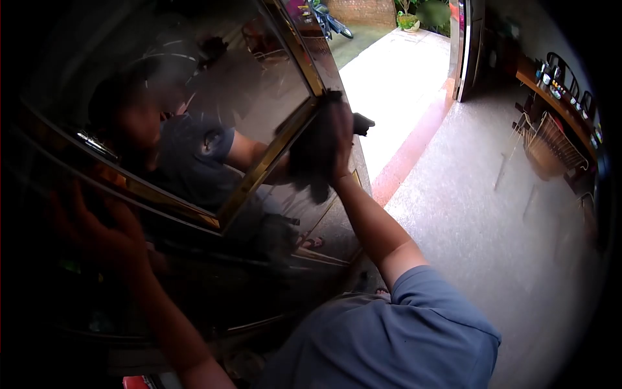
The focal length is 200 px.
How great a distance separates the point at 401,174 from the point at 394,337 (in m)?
1.419

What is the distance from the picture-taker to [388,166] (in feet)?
4.786

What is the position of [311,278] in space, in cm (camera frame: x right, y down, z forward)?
(4.9, 45.0, 109.7)

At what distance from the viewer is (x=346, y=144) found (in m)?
0.392

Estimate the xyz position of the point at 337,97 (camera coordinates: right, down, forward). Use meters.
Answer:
(0.065, -0.196, 0.346)

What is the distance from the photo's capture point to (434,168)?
4.125 feet

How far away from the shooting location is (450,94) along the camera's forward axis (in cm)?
130.8

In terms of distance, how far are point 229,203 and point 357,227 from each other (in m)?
0.265

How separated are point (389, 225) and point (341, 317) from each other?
20.1 centimetres

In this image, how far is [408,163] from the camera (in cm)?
137.7

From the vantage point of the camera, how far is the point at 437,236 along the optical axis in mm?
1140

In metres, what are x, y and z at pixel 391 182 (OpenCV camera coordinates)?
(0.669, -0.132, 1.422)

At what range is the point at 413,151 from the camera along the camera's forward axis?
1377 mm

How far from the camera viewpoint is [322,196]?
410 millimetres

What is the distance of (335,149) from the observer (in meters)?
0.373
